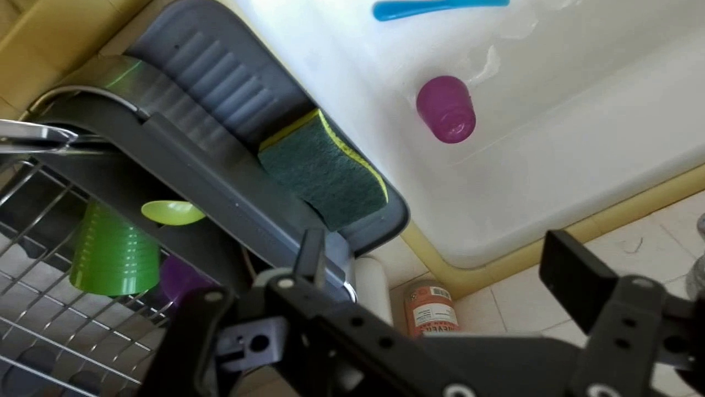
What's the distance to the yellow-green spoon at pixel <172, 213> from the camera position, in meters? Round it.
~0.29 meters
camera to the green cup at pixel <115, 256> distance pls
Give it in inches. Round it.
~14 inches
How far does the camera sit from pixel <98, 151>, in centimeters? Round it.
~28 centimeters
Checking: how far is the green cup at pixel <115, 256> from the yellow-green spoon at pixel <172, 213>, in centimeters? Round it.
~12 centimeters
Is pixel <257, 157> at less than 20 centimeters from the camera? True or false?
False
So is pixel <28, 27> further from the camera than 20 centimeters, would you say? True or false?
True
